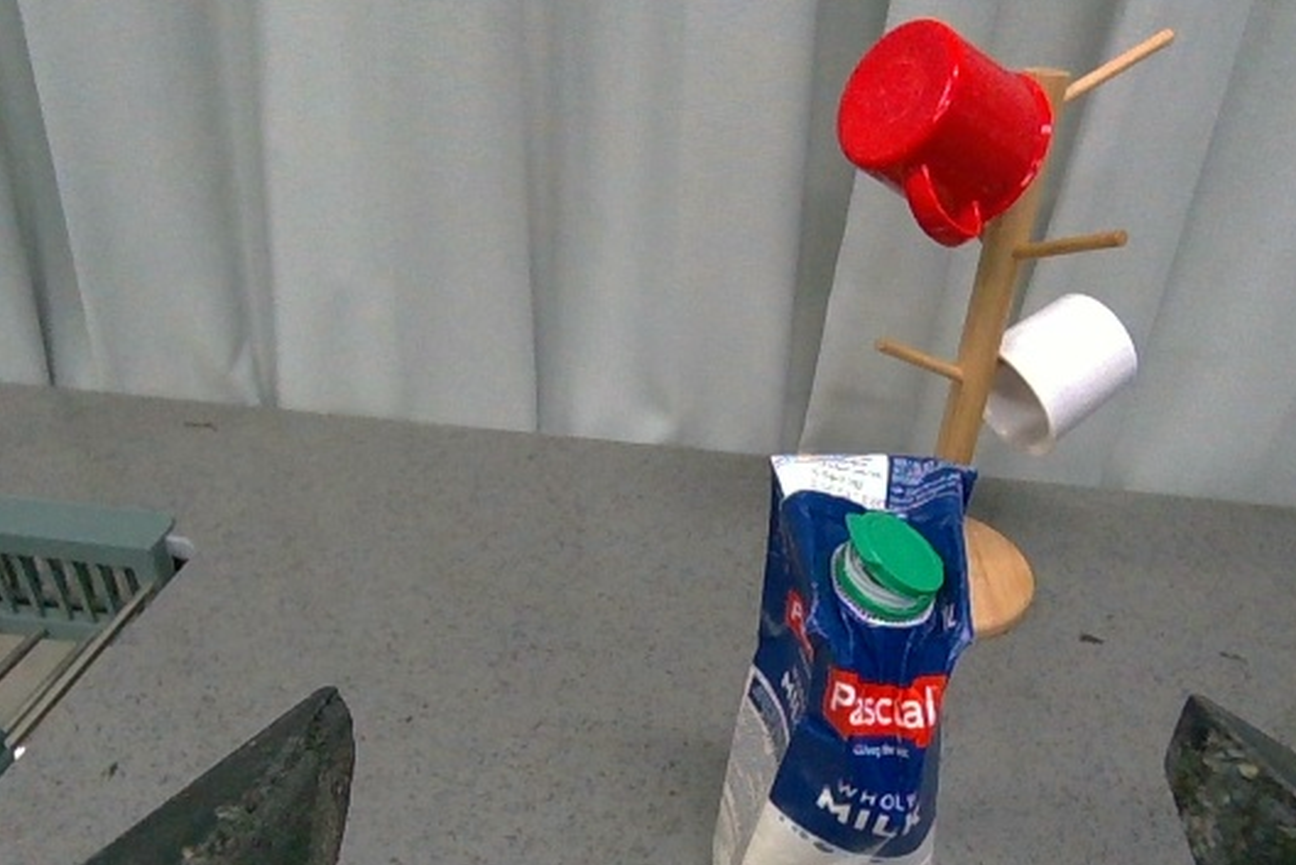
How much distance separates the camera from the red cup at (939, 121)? That's 15.9 inches.
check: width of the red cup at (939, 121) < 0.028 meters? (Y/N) N
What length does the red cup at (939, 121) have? Around 3.7 inches, longest side.
